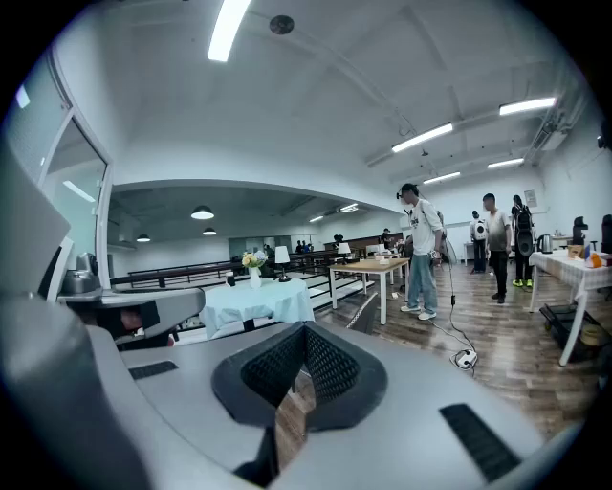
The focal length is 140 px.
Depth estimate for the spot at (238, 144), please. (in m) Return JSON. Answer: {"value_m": 1.84}
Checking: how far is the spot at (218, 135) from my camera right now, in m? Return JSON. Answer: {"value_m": 1.66}
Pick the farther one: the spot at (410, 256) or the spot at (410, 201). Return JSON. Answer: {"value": "spot at (410, 256)"}
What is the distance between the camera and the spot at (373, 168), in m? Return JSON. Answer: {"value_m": 4.09}
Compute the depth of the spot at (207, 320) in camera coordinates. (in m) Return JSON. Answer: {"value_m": 0.84}
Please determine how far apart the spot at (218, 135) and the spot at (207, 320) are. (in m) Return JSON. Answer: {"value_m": 2.45}
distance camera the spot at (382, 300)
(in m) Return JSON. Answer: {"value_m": 1.62}
